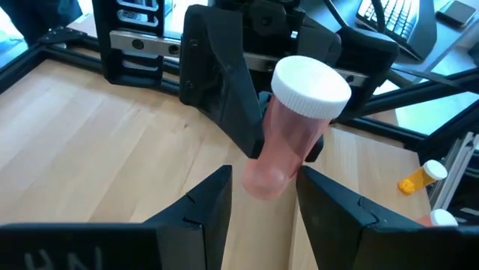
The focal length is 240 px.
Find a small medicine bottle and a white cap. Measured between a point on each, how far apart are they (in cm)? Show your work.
Small medicine bottle: pixel (431, 172), depth ≈ 31.4 cm
White cap: pixel (311, 90), depth ≈ 8.1 cm
Offset across the image ≈ 23.4 cm
Depth offset = 31.4 - 8.1 = 23.3 cm
Distance = √(offset across the image² + depth offset²) = √(23.4² + 23.3²) = 33.0 cm
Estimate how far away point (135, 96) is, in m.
0.43
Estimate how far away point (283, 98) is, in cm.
8.3
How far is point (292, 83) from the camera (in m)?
0.08
